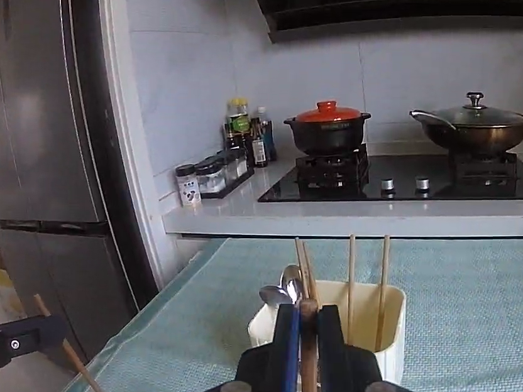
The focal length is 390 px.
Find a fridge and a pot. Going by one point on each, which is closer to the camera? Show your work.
Fridge: pixel (27, 96), depth ≈ 94.5 cm
Pot: pixel (324, 130), depth ≈ 104.8 cm
Depths: 94.5 < 104.8
Closer: fridge
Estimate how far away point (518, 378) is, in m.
0.41
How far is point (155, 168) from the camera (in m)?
0.98
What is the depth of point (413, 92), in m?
1.26
